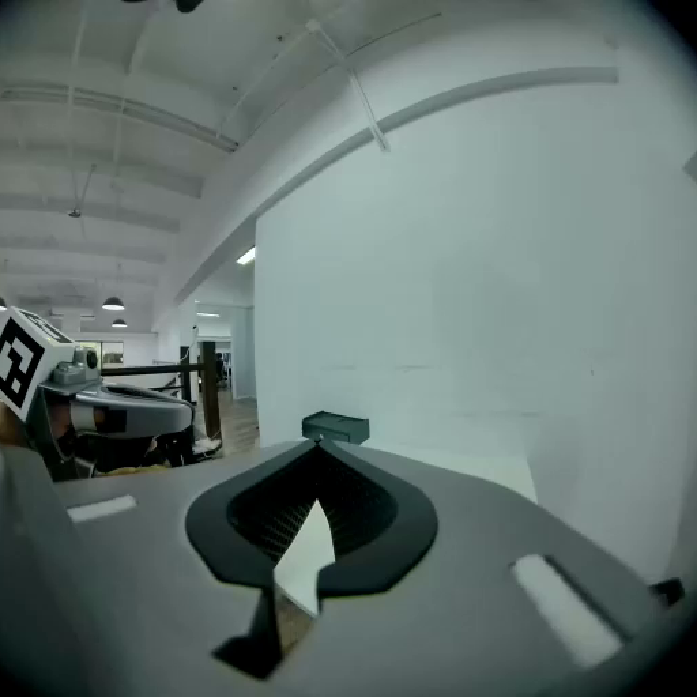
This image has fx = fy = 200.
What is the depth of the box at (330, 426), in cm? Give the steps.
Physical span ≈ 26.8 cm
Opposite edges: (301, 424), (369, 430)
Apparent span = √((369 - 301)² + (430 - 424)²) = 68 px
Depth = focal length × physical span / apparent span = 200 × 26.8 / 68 = 78.8 cm
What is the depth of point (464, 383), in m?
0.541
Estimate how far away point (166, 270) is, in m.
3.879
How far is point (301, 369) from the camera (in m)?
1.002
